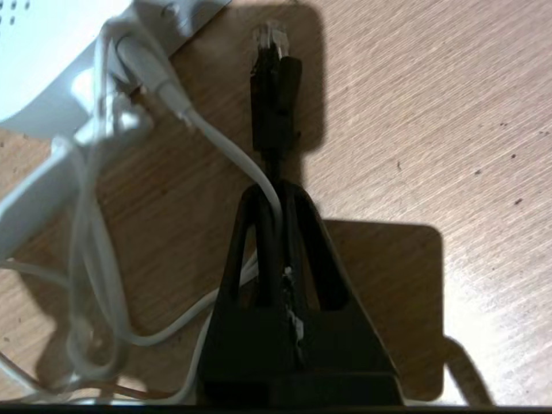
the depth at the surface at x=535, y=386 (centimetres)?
Approximately 12.5 cm.
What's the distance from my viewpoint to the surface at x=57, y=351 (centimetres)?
Roughly 13.9 cm from the viewpoint.
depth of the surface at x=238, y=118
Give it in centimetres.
The surface at x=238, y=118 sits about 13.5 cm away.
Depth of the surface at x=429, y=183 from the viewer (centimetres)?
Approximately 12.9 cm.
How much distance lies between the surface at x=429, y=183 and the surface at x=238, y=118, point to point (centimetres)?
roughly 6.9 cm
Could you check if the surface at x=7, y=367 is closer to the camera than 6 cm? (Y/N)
N
